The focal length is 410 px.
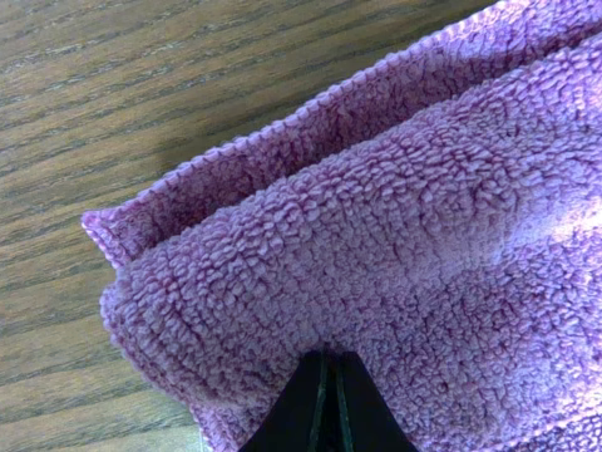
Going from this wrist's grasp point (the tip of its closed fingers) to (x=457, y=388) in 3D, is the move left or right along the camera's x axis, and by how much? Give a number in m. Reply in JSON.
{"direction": "right", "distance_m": 0.028}

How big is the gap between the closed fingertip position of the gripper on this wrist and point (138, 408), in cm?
5.2

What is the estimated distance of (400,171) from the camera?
0.08 metres

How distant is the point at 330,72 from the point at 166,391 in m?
0.08

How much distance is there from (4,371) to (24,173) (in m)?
0.05

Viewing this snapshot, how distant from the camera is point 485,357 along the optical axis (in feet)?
0.28

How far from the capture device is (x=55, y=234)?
110mm

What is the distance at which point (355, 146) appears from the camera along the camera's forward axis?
8.5 cm

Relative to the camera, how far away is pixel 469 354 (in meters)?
0.09

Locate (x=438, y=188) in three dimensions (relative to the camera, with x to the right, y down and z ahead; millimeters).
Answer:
(26, -7, 76)

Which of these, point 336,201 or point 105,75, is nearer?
point 336,201

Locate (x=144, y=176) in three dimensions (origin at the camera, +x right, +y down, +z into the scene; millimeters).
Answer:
(-39, -13, 106)

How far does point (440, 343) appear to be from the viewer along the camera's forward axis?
0.281 feet

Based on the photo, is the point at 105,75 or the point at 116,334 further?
the point at 105,75

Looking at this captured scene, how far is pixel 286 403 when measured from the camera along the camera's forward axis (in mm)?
68

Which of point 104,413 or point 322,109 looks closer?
point 322,109

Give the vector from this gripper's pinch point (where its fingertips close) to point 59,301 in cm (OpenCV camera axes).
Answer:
(-6.9, -1.4, 1.5)

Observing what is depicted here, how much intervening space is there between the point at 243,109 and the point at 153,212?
33mm

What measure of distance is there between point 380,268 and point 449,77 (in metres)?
0.04

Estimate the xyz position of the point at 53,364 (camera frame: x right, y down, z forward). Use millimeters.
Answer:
(-65, 37, 111)

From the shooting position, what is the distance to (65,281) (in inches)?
4.32

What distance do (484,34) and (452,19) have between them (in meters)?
0.02

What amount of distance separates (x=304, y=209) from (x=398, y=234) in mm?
19

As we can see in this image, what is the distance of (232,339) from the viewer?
3.31 inches
